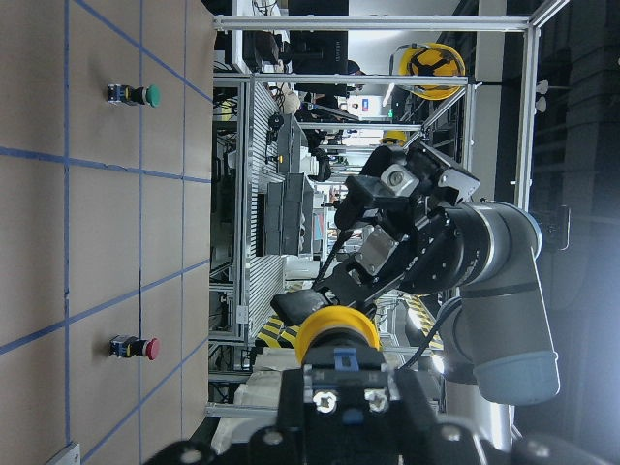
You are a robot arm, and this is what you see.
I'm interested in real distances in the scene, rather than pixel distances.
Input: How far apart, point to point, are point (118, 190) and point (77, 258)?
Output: 0.168 m
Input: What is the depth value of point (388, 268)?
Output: 0.342 m
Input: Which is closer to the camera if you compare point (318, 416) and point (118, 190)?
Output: point (318, 416)
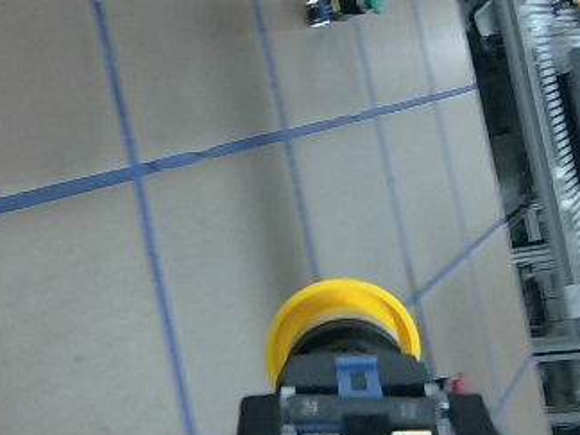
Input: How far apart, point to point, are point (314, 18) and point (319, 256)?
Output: 0.263 m
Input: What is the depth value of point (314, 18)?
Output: 0.901 m
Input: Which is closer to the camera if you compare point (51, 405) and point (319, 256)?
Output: point (51, 405)
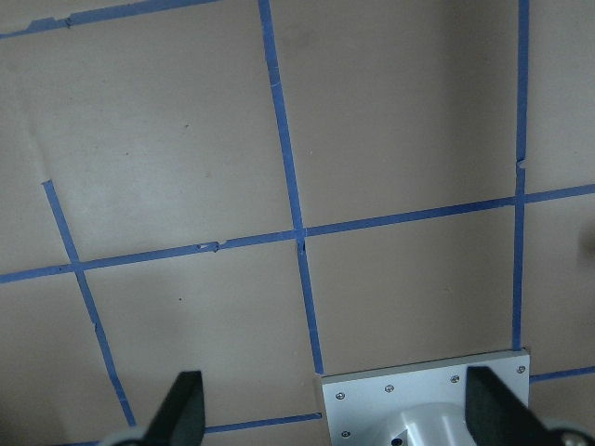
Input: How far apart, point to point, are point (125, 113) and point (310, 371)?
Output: 0.357 m
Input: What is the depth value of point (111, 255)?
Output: 0.469 m
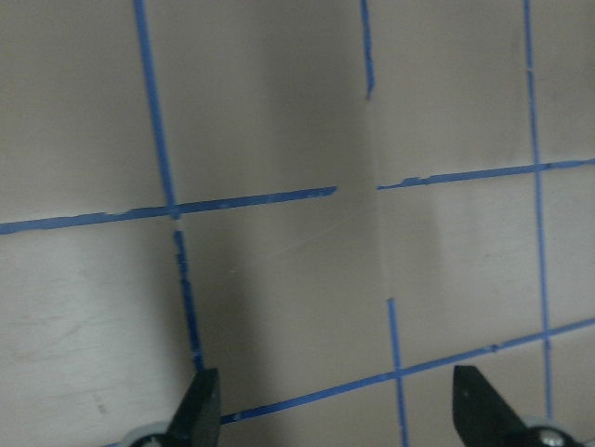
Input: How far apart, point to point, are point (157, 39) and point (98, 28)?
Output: 0.052 m
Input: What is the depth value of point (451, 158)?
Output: 0.545 m
